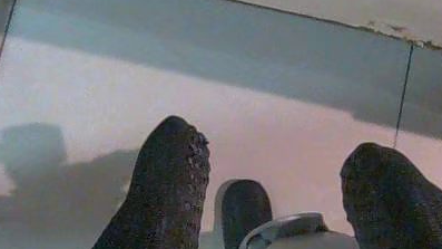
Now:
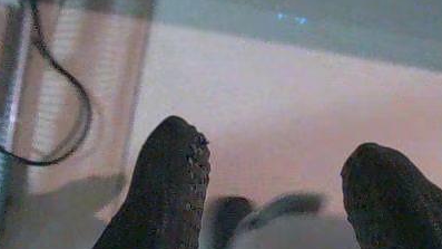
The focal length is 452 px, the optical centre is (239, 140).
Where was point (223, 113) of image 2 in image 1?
[72, 130]
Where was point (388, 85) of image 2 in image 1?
[240, 110]
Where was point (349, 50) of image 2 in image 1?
[203, 74]
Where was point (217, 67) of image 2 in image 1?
[70, 84]
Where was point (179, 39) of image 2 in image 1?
[34, 54]
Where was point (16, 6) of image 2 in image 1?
out of view
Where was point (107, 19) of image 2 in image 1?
out of view
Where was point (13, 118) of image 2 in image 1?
out of view
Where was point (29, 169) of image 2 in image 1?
out of view
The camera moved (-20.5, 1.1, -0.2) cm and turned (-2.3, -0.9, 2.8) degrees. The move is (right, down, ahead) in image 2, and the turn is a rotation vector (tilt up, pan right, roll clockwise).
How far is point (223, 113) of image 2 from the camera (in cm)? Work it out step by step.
Match in image 1: (72, 130)
Lens distortion: small
Corrected for the turn = (72, 130) rotated by (2.3, 0.9, -2.8) degrees = (79, 120)
Parallax in x = 79 - 223 = -144 px
Pixels from centre = 79 - 239 = -160 px
Depth = (focal length * move right - pixels from centre * move ahead) / parallax = (452 * (-20.5) - (-160) * (-0.2)) / (-144) = (-9266 - 32) / (-144) = -9298 / (-144) = 64.6 cm
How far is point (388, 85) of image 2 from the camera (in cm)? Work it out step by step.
Match in image 1: (240, 110)
Lens distortion: small
Corrected for the turn = (240, 110) rotated by (2.3, 0.9, -2.8) degrees = (245, 92)
Parallax in x = 245 - 388 = -143 px
Pixels from centre = 245 - 239 = 6 px
Depth = (focal length * move right - pixels from centre * move ahead) / parallax = (452 * (-20.5) - 6 * (-0.2)) / (-143) = (-9266 - (-1.2)) / (-143) = -9264.8 / (-143) = 64.8 cm
